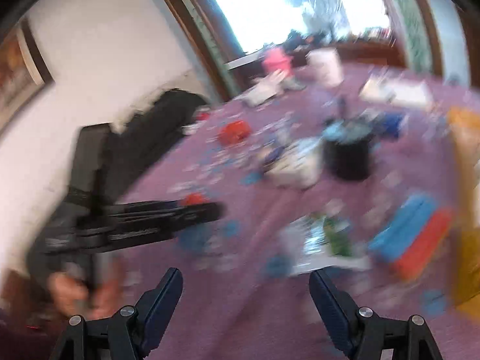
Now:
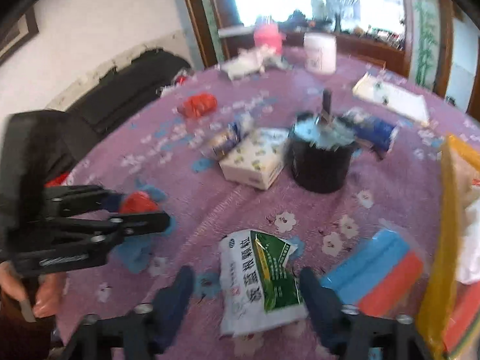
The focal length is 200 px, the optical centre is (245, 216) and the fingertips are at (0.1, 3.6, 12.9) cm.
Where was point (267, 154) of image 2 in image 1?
[307, 156]
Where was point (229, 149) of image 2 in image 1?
[273, 161]
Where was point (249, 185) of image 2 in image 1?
[296, 186]
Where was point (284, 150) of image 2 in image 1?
[321, 150]
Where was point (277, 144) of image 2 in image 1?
[313, 148]
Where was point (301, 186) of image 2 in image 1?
[339, 178]
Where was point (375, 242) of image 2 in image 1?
[407, 207]
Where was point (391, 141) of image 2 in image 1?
[404, 128]
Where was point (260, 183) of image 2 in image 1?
[306, 181]
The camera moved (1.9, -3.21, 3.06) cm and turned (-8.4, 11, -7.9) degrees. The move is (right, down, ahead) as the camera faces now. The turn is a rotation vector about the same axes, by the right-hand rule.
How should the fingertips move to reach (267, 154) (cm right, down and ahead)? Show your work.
Same point in image 1: (307, 156)
Lens distortion: small
With the camera's turn undone = (307, 156) rotated by (8.4, -11, 7.9) degrees = (279, 133)
Shift in y = 133 - 154 = -21 px
Pixels from centre = 133 - 216 = -83 px
Depth = (focal length * move down - pixels from centre * move ahead) / shift = (200 * (-3.21) - (-83) * 3.06) / (-21) = (-642 - (-253.98)) / (-21) = -388.02 / (-21) = 18.5 cm
Right of the camera ~ 2.1 cm
Down from the camera ~ -6.0 cm
Offset = (right, down, depth) - fingertips = (2.1, -6.0, 18.5) - (0.1, 3.6, 12.9) = (2.0, -9.6, 5.6) cm
If I closed now, would that point be between the fingertips? no
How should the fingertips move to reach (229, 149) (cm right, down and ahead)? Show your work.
Same point in image 1: (273, 161)
Lens distortion: small
With the camera's turn undone = (273, 161) rotated by (8.4, -11, 7.9) degrees = (245, 131)
Shift in y = 131 - 149 = -18 px
Pixels from centre = 131 - 216 = -85 px
Depth = (focal length * move down - pixels from centre * move ahead) / shift = (200 * (-3.21) - (-85) * 3.06) / (-18) = (-642 - (-260.1)) / (-18) = -381.9 / (-18) = 21.2 cm
Right of the camera ~ -1.7 cm
Down from the camera ~ -7.5 cm
Offset = (right, down, depth) - fingertips = (-1.7, -7.5, 21.2) - (0.1, 3.6, 12.9) = (-1.8, -11.1, 8.3) cm
If I closed now, would that point be between the fingertips? no
